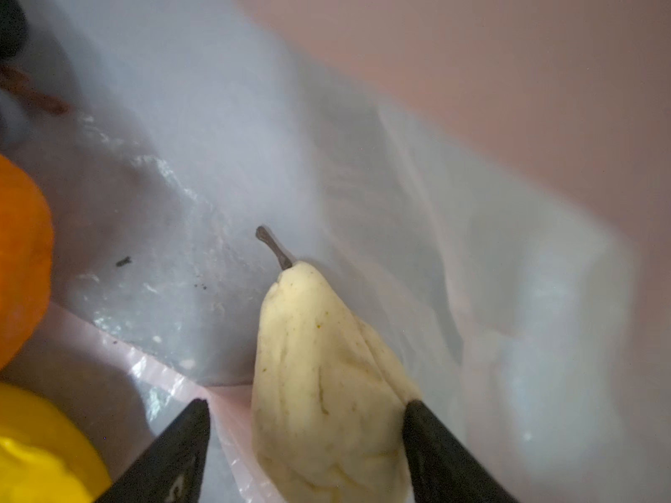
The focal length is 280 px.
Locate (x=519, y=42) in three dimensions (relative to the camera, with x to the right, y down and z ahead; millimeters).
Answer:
(121, -130, 202)

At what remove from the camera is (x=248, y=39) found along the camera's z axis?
0.106 metres

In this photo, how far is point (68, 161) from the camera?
8.1cm

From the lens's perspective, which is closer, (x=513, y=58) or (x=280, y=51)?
(x=280, y=51)

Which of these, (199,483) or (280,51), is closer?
(199,483)

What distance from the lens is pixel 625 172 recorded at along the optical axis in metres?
0.244

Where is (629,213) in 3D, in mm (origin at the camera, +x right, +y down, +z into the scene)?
(230, -28, 249)

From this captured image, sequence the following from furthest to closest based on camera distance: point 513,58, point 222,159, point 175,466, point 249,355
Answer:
point 513,58
point 249,355
point 222,159
point 175,466

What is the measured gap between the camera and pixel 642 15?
21.6cm

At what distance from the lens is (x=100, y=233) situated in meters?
0.089

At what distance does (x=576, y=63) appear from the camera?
236 mm

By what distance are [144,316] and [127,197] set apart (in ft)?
0.138

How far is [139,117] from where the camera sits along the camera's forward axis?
0.090m

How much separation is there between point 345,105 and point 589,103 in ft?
0.738

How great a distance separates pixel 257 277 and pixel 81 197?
68 mm

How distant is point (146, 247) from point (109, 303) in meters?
0.023

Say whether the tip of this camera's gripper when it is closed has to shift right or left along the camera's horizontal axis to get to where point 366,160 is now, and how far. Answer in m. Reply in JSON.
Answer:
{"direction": "right", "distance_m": 0.026}

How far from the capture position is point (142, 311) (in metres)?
0.100

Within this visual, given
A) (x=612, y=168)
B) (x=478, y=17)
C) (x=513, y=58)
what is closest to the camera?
(x=478, y=17)

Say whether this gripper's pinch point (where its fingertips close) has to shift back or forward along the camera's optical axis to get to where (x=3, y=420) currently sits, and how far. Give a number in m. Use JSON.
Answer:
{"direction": "back", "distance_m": 0.021}

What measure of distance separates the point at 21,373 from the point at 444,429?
0.134 meters

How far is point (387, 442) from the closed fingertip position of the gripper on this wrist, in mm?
27

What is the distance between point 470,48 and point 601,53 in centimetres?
12.9

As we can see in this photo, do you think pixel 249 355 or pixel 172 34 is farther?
pixel 249 355

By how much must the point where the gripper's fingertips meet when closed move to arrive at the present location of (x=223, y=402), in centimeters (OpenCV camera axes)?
(-4.1, 1.4, 3.0)

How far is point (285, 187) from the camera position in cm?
12.4

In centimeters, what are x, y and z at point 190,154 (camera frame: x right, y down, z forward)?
(-5.5, -3.4, 10.1)
